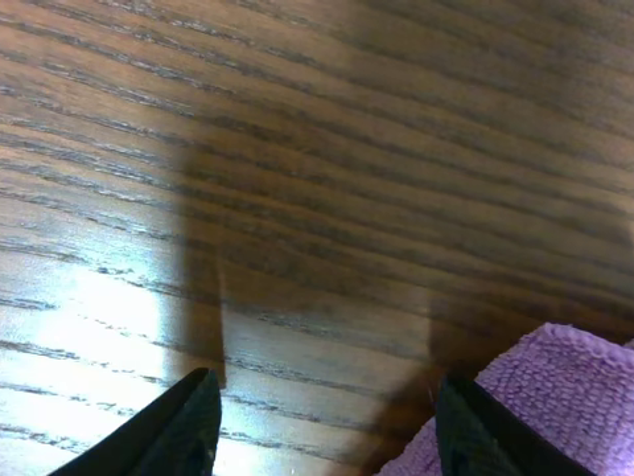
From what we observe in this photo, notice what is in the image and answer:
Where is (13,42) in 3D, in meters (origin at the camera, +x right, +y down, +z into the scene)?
(-0.056, -0.036, 0.079)

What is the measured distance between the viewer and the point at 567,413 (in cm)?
9.3

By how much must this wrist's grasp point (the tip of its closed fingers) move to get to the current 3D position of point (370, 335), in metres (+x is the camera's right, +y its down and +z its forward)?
(0.012, -0.010, 0.008)

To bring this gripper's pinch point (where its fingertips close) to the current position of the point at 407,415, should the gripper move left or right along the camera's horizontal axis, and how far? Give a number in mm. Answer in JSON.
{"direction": "right", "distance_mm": 23}

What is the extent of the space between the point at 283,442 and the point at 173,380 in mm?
32

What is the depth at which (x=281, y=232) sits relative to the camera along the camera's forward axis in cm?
9.5

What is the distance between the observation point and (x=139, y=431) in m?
0.065

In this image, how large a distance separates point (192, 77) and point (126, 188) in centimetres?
2.6

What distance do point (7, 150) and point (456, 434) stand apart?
0.102 metres

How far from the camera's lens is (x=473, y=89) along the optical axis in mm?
92

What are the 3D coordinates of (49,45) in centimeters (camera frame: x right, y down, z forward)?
(-5.0, -3.6, 8.0)

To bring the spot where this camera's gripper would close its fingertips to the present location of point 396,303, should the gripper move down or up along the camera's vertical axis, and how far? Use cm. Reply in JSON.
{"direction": "up", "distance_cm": 1.8}

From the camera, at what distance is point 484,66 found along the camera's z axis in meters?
0.092

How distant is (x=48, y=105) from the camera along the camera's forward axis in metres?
0.083

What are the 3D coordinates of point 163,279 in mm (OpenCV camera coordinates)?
(-33, 9, 94)

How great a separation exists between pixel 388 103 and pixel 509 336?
0.066 meters

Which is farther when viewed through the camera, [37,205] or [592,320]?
[592,320]

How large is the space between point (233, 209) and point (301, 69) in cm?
3.2

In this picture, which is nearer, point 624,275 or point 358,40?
point 358,40

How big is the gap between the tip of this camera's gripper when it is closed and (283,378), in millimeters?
12

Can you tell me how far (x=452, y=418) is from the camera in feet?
0.273

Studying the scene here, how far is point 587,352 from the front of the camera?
0.094 m

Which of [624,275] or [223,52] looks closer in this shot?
[223,52]

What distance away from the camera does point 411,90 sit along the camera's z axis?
0.091 meters
